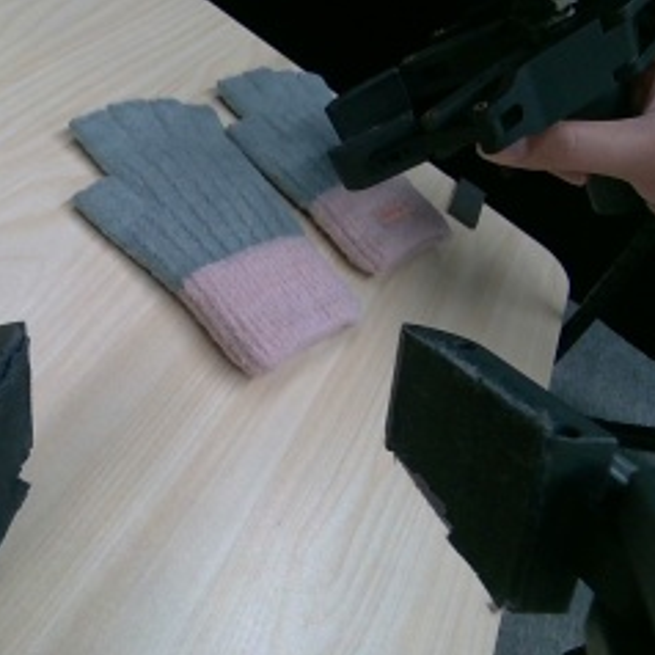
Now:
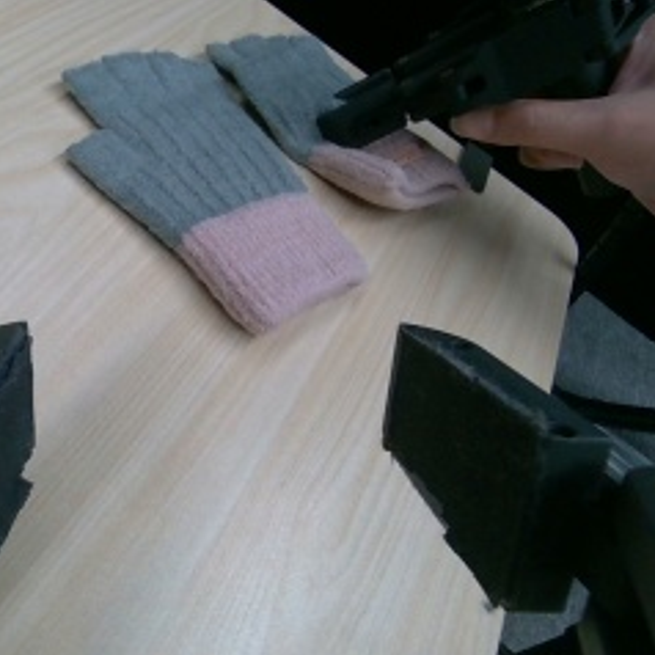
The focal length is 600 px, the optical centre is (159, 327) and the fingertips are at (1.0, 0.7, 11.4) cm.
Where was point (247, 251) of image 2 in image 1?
[245, 295]
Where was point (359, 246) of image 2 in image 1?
[353, 289]
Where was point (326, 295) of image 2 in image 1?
[321, 337]
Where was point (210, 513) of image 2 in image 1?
[210, 552]
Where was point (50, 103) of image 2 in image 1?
[58, 150]
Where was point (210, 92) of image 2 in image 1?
[211, 136]
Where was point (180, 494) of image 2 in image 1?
[181, 533]
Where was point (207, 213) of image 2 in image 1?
[207, 258]
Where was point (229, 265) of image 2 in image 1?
[228, 310]
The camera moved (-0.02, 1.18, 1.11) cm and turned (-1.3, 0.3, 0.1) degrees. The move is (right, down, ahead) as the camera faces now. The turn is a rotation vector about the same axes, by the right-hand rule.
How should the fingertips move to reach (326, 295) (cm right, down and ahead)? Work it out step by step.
In image 1: (321, 337)
Lens distortion: small
With the camera's turn undone = (321, 337) rotated by (1.3, -0.3, -0.1) degrees = (318, 323)
Parallax in y = 323 - 295 = 28 px
Pixels from centre = 323 - 327 = -4 px
Depth = (focal length · move down - pixels from centre · move ahead) / parallax = (600 · 1.18 - (-4) · 1.11) / 28 = (708 - (-4.44)) / 28 = 712.44 / 28 = 25.4 cm
Right of the camera = (x - centre x) · depth / focal length = (326 - 159) · 25.4 / 600 = 7.1 cm
Down from the camera = (y - centre y) · depth / focal length = (295 - 327) · 25.4 / 600 = -1.4 cm
Offset = (right, down, depth) - fingertips = (7.1, -1.4, 25.4) - (1.0, 0.7, 11.4) = (6.1, -2.1, 14.0) cm
Between the fingers? no
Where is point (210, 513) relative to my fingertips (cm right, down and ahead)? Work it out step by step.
In image 1: (210, 552)
Lens distortion: small
With the camera's turn undone = (210, 552) rotated by (1.3, -0.3, -0.1) degrees = (207, 536)
Parallax in y = 536 - 513 = 23 px
Pixels from centre = 536 - 327 = 209 px
Depth = (focal length · move down - pixels from centre · move ahead) / parallax = (600 · 1.18 - 209 · 1.11) / 23 = (708 - 231.99) / 23 = 476.01 / 23 = 20.7 cm
Right of the camera = (x - centre x) · depth / focal length = (210 - 159) · 20.7 / 600 = 1.8 cm
Down from the camera = (y - centre y) · depth / focal length = (513 - 327) · 20.7 / 600 = 6.4 cm
Offset = (right, down, depth) - fingertips = (1.8, 6.4, 20.7) - (1.0, 0.7, 11.4) = (0.8, 5.7, 9.3) cm
Between the fingers? no
